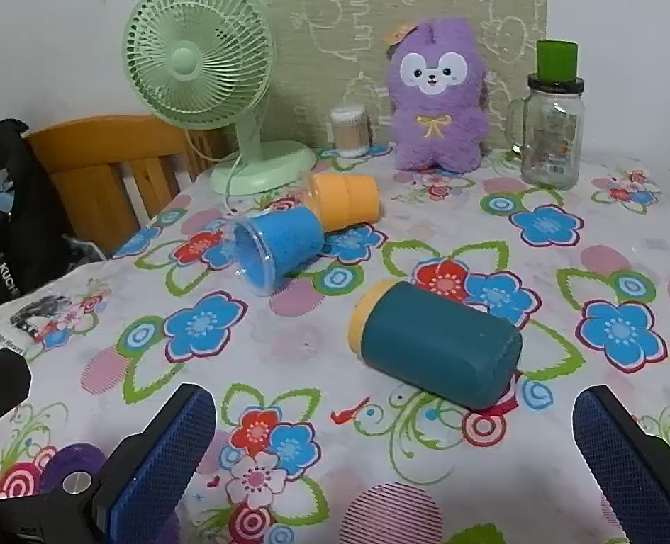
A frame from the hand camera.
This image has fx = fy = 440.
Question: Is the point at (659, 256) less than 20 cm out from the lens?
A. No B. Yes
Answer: A.

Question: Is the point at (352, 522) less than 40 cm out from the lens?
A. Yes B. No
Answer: A.

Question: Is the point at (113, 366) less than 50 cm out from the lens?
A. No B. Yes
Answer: B.

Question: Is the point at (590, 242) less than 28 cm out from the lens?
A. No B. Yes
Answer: A.

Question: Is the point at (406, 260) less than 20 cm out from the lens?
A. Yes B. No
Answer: B.

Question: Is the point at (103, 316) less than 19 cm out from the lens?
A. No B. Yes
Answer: A.

